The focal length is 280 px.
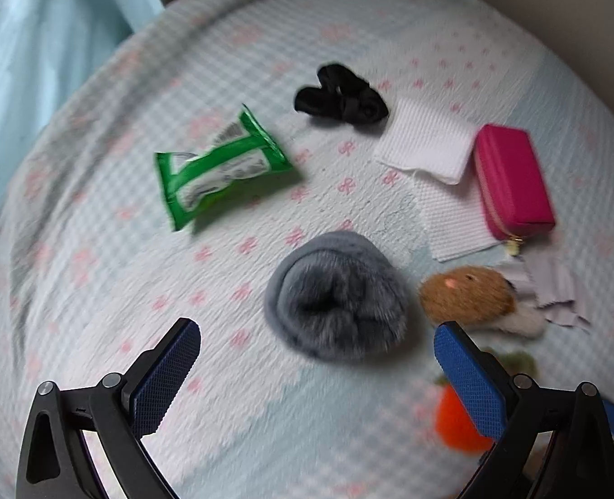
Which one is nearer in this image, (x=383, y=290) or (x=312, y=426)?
(x=383, y=290)

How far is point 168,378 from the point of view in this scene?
0.272 ft

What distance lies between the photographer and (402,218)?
0.710ft

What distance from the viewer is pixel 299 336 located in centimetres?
15.0

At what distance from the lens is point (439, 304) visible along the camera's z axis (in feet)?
0.540

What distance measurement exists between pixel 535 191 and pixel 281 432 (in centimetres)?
28.4

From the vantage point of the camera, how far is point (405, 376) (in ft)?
0.624

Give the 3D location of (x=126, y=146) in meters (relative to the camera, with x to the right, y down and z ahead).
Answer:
(-0.209, -0.116, 0.257)

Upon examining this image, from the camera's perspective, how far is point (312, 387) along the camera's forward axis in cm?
19.4

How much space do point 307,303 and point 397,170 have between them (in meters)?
0.146

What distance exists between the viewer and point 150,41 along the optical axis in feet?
0.808

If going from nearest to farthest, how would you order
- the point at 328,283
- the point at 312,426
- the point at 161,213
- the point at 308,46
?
the point at 328,283
the point at 312,426
the point at 161,213
the point at 308,46

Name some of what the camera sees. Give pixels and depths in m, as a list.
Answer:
- pink zip pouch (513, 181): 0.173 m
- green wrapped packet (219, 170): 0.197 m
- grey furry ball (339, 299): 0.149 m
- brown plush toy (468, 296): 0.156 m
- white cloth (427, 145): 0.208 m
- pale patterned bedspread (92, 283): 0.226 m

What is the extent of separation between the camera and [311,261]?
15.3 cm

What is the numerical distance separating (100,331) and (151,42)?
0.353m

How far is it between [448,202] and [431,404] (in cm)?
16.9

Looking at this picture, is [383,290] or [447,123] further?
[447,123]

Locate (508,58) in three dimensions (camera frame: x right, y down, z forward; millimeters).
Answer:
(289, -277, 251)
